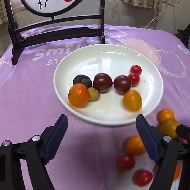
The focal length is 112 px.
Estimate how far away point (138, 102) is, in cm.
19.4
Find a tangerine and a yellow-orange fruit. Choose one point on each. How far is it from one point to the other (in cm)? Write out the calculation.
Tangerine: at (78, 98), depth ~ 19.1 cm
Yellow-orange fruit: at (132, 100), depth ~ 19.3 cm
Difference in the image plane ~ 9.5 cm
Depth difference = 19.3 - 19.1 = 0.2 cm
Total distance = sqrt(difference in the image plane**2 + depth difference**2) = sqrt(9.5**2 + 0.2**2) = 9.5 cm
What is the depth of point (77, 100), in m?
0.192
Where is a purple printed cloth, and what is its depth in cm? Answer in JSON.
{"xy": [21, 95], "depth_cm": 23.1}
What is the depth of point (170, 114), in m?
0.189
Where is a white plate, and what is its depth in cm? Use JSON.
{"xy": [103, 49], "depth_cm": 32.8}
